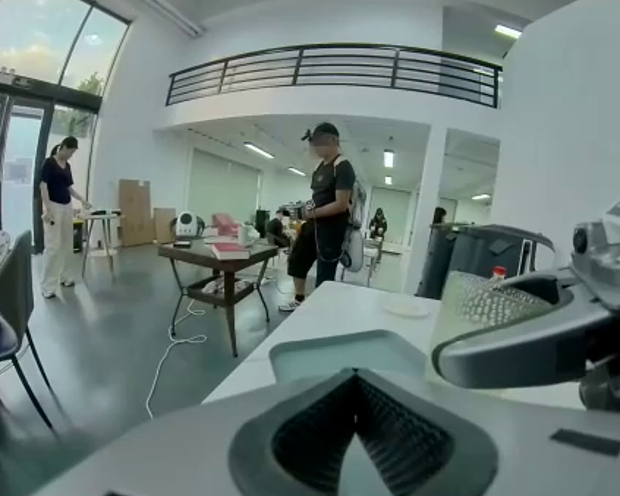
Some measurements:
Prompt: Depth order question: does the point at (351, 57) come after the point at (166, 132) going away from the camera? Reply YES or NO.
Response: NO

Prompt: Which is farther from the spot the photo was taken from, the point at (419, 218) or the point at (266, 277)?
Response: The point at (266, 277).

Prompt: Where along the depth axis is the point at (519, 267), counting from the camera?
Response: Estimated at 99 centimetres.

